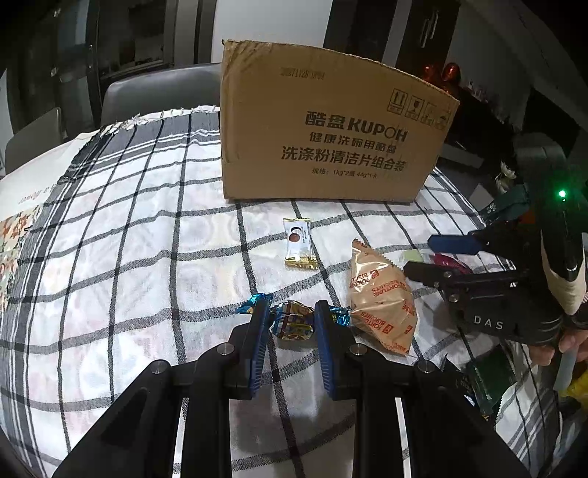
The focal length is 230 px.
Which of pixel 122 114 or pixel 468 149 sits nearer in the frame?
pixel 122 114

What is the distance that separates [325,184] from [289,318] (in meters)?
0.147

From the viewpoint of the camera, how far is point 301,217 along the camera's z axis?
8.65 inches

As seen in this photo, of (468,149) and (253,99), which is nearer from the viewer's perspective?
(253,99)

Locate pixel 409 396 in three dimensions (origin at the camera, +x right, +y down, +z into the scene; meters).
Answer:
(0.042, 0.052, 0.060)

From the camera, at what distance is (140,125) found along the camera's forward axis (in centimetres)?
34.8

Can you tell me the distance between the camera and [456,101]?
147 millimetres

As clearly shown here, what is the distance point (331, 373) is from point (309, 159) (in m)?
0.174

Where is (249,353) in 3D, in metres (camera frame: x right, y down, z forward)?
(-0.016, 0.038, 0.077)

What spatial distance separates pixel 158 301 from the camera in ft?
0.469

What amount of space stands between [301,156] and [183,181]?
0.466 ft

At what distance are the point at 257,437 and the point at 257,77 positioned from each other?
0.773 ft

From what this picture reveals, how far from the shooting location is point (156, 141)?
30.1 cm

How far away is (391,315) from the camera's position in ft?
0.412

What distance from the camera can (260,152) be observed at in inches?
6.99

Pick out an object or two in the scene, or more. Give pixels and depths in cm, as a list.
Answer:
- checked cloth (128, 239): 17.2 cm
- grey chair (154, 92): 39.1 cm
- cardboard box (330, 132): 17.2 cm

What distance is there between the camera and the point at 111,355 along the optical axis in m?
0.109

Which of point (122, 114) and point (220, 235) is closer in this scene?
point (220, 235)
